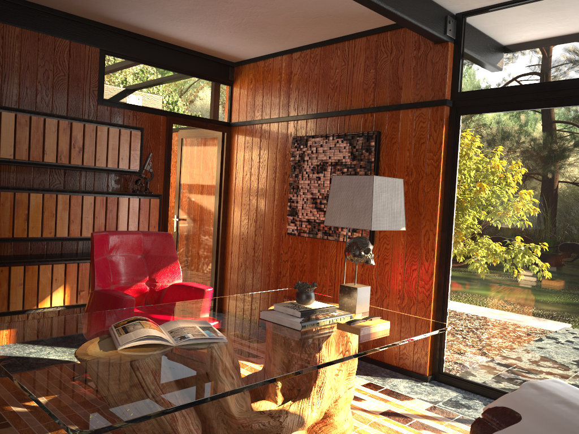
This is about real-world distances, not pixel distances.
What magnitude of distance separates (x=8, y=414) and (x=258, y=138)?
3063mm

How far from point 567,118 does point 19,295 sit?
3.77 m

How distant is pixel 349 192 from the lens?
261 centimetres

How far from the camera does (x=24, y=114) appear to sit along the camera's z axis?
3.49 meters

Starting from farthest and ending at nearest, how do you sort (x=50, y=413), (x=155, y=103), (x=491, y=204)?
1. (x=155, y=103)
2. (x=491, y=204)
3. (x=50, y=413)

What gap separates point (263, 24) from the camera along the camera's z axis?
3923 mm

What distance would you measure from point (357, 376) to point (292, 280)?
1177 mm

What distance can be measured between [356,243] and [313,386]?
762 mm

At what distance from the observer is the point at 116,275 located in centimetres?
318

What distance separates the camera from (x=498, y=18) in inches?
129

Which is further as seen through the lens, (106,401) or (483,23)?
(483,23)

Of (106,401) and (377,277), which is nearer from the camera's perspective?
(106,401)

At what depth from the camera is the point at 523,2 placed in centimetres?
318

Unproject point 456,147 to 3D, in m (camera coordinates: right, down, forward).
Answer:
(1.16, -0.48, 3.48)

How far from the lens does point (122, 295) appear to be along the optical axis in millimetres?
2680

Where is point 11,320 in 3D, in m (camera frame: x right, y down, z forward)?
(-2.10, 0.78, 3.78)

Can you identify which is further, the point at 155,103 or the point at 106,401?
the point at 155,103

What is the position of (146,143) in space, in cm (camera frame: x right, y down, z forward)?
(-128, -65, 448)

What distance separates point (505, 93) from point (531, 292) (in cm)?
128

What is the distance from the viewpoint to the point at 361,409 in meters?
2.97

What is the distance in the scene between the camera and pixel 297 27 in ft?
12.9

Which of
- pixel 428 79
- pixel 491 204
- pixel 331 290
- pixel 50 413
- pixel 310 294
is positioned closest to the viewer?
pixel 50 413

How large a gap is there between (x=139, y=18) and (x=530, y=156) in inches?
120
